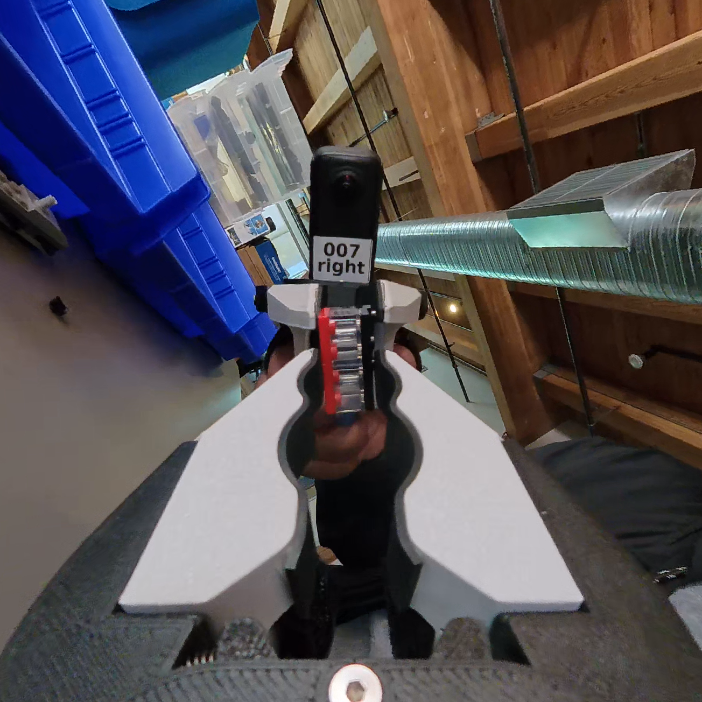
Please compare the spot at (x=120, y=369) and the spot at (x=533, y=12) and say which is nearer to the camera. The spot at (x=120, y=369).
What's the range from the camera to the small lego sub-assembly near (x=337, y=365) in centimeters? About 14.0 centimetres.
Which one is more distant from the lens: the spot at (x=441, y=397) or the spot at (x=235, y=123)? The spot at (x=235, y=123).
Is the distance from the camera to the spot at (x=122, y=646) greater than the distance to the spot at (x=528, y=209)? Answer yes or no. No.
How far from the spot at (x=350, y=517) is the spot at (x=120, y=369) in centimeters? About 22.6 centimetres.
Check: the spot at (x=350, y=517) nearer than 19 centimetres to camera? Answer yes or no. No.
